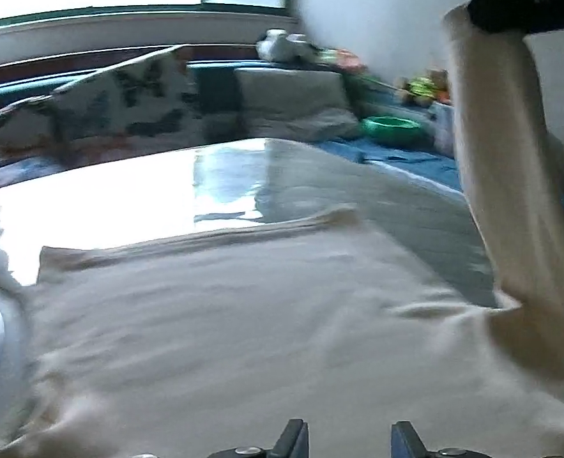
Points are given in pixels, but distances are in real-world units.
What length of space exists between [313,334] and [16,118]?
1700 millimetres

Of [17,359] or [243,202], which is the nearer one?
[17,359]

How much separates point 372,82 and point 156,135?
1.243 m

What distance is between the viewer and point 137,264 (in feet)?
1.127

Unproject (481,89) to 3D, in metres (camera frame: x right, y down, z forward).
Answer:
(0.081, -0.062, 0.182)

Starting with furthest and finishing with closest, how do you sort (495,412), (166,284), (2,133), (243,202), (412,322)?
(2,133) → (243,202) → (166,284) → (412,322) → (495,412)

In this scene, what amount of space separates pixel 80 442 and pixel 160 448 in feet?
0.122

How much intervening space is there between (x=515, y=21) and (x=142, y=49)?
2514mm

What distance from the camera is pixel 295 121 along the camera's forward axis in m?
2.209

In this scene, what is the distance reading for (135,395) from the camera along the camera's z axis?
0.710 feet

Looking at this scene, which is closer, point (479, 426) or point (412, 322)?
point (479, 426)

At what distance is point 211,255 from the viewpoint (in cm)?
36.4

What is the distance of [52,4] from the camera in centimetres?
221.5

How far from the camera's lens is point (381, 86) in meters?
2.450

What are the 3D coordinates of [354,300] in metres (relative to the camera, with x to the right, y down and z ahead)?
(0.048, 0.047, 0.310)

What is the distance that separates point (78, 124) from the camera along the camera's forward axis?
1697 mm

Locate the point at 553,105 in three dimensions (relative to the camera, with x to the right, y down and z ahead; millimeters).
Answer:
(1170, -608, 1820)

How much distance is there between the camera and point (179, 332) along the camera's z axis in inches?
10.54

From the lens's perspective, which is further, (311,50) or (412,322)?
(311,50)

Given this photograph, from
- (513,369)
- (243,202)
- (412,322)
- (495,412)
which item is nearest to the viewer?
(495,412)

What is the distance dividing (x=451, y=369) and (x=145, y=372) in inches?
6.60

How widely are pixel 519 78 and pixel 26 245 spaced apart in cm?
39.7

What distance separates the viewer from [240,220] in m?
0.443
